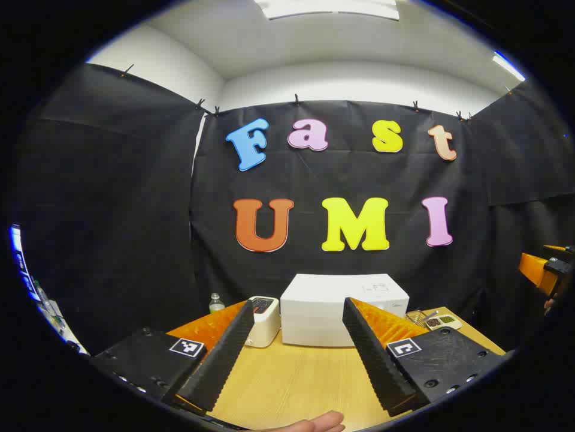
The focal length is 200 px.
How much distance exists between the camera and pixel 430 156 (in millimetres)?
773

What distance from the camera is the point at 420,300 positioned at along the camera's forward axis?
69.9 centimetres

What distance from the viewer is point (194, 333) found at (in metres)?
0.087

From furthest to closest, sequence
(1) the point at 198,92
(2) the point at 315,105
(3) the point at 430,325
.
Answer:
(1) the point at 198,92 → (2) the point at 315,105 → (3) the point at 430,325

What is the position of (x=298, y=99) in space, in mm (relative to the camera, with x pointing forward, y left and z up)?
(1054, -57, 873)

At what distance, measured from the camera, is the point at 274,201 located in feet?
3.085

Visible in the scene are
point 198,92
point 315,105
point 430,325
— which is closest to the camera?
point 430,325

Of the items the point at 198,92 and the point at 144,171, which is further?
the point at 198,92

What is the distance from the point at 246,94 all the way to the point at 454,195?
177.5cm

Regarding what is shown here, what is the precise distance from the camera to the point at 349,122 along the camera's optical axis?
913mm

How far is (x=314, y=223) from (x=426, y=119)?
3.320 feet

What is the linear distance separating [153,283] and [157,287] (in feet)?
0.121

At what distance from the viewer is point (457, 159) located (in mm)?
714

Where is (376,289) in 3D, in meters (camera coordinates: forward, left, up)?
(0.561, -0.301, -0.287)

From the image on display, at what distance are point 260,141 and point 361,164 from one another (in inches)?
22.03

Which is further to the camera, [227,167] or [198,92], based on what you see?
[198,92]

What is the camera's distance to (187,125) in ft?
2.993

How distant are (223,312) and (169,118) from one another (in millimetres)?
1163

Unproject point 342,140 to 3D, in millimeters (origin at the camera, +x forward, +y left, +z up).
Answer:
(911, -283, 458)

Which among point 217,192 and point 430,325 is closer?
point 430,325

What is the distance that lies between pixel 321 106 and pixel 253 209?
79.0cm

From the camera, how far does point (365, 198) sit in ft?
2.815

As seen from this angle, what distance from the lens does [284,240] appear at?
2.994 ft
